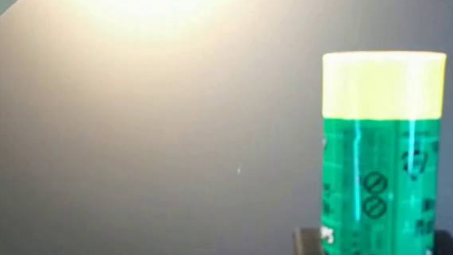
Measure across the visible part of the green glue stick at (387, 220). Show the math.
Physical span ≈ 2.9 cm
Endpoints: (322, 219), (434, 221)
Apparent span = √((434 - 322)² + (221 - 219)²) = 112 px
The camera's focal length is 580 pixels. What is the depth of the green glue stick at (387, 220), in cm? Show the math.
Depth = focal length · physical span / apparent span = 580 · 2.9 / 112 = 15.0 cm
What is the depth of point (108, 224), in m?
0.38
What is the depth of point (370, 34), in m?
0.40
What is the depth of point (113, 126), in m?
0.40
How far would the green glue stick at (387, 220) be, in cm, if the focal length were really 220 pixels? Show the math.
Depth = focal length · physical span / apparent span = 220 · 2.9 / 112 = 5.7 cm
